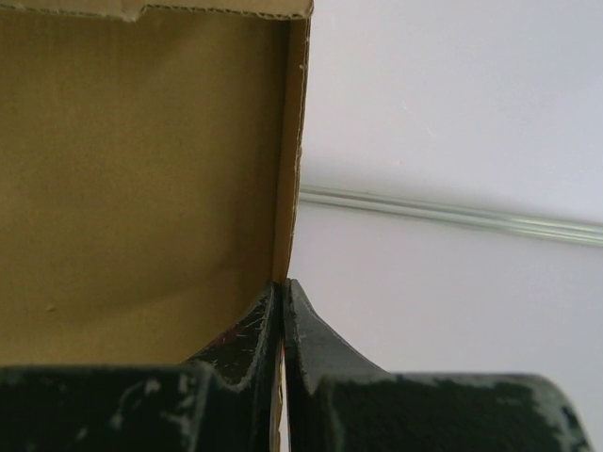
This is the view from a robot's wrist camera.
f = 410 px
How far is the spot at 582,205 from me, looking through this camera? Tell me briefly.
About 0.710 m from the camera.

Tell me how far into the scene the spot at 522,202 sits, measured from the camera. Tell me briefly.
Around 0.739 m.

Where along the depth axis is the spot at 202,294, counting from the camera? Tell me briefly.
0.160 m or so.

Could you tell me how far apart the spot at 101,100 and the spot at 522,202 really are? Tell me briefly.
Approximately 0.764 m.

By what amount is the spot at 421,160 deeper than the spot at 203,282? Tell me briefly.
The spot at 421,160 is farther by 0.555 m.

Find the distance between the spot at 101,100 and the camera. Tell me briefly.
Roughly 0.133 m from the viewpoint.

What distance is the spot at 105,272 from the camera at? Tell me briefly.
The depth is 0.149 m.

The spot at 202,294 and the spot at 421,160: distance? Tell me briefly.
0.623 m

